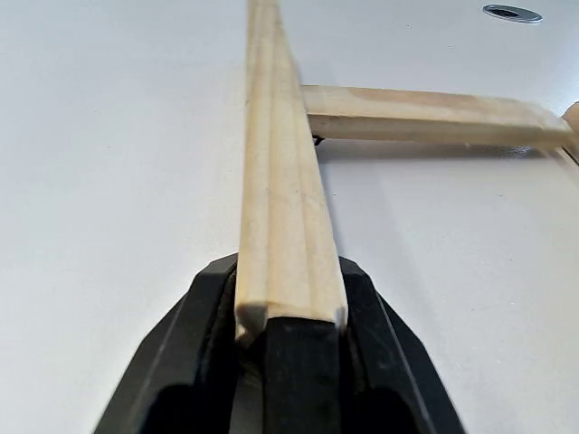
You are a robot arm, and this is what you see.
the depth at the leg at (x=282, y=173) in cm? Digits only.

9.2

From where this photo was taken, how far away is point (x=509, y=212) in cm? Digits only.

12.2

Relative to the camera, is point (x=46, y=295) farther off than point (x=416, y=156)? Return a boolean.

false

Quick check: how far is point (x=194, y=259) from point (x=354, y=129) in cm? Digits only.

9.6

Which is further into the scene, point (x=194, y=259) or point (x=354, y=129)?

point (x=354, y=129)

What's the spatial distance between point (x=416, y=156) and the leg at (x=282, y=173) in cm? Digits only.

8.5

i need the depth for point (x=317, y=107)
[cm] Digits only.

13.4

